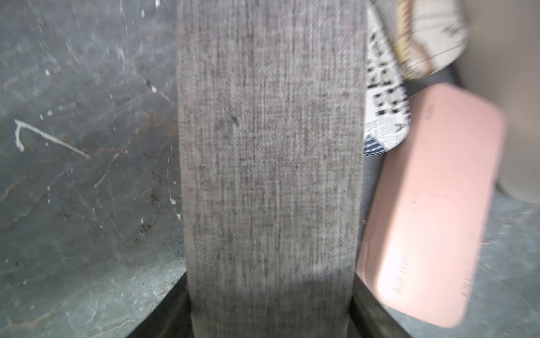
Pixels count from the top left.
the pink case tip-to-tip length ... 16.3 cm
